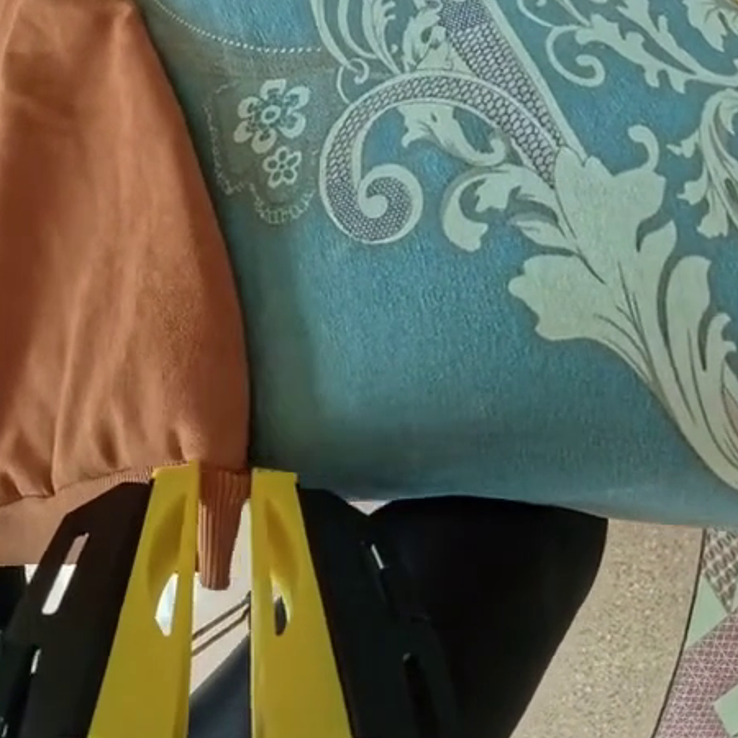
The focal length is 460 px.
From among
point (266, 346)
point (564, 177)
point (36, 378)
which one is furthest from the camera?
point (36, 378)

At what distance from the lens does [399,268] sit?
8.07 inches

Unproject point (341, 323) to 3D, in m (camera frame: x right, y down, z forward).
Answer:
(-0.012, -0.021, 0.214)

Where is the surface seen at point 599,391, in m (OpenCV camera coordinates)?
(0.090, 0.004, 0.174)

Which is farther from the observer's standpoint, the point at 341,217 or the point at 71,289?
the point at 71,289

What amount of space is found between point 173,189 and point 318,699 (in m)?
0.250

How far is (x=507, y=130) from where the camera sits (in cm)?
19.1

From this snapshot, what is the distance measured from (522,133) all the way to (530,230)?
4.4 cm

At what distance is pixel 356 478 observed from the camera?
21.9 centimetres

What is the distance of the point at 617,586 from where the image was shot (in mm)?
745

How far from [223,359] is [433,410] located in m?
0.103

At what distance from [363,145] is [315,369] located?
11.0 centimetres

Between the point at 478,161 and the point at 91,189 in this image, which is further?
the point at 91,189

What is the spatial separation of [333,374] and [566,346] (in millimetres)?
101

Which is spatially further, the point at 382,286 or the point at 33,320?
the point at 33,320

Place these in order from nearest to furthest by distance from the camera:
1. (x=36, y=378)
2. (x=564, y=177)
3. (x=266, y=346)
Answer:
1. (x=564, y=177)
2. (x=266, y=346)
3. (x=36, y=378)

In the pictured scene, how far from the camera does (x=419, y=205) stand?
20.4 centimetres

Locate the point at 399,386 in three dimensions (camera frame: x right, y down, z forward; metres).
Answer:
(0.013, 0.007, 0.204)

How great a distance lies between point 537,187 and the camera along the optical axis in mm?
185

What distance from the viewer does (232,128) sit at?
0.806ft

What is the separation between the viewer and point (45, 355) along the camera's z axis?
11.26 inches

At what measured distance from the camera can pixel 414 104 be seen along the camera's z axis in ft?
0.677

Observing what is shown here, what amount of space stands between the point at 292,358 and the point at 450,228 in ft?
0.307
